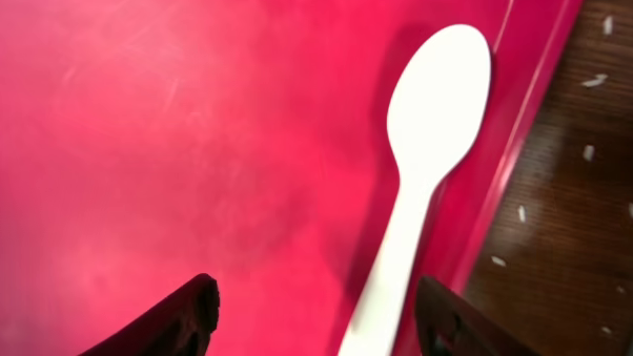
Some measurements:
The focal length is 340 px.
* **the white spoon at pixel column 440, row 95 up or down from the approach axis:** up
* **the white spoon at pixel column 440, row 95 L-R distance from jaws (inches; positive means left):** -1.8
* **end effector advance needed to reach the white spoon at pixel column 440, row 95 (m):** 0.052
